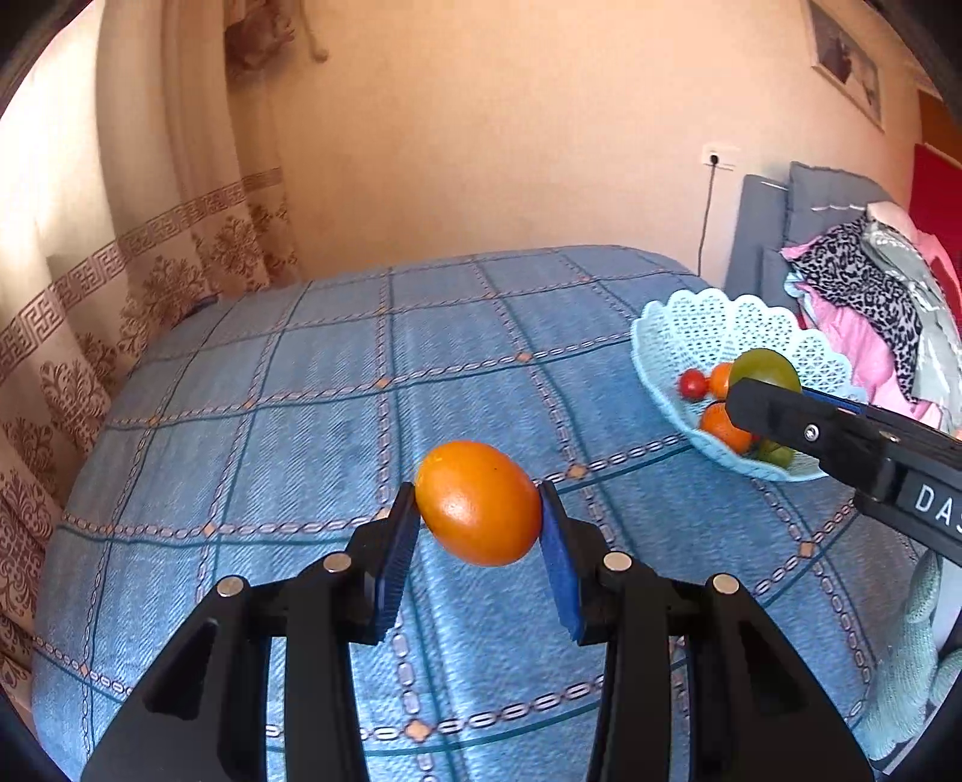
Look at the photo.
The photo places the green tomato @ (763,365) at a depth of 10.9 cm.
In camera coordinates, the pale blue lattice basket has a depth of 30.1 cm.
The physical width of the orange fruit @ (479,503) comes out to 4.3 cm.
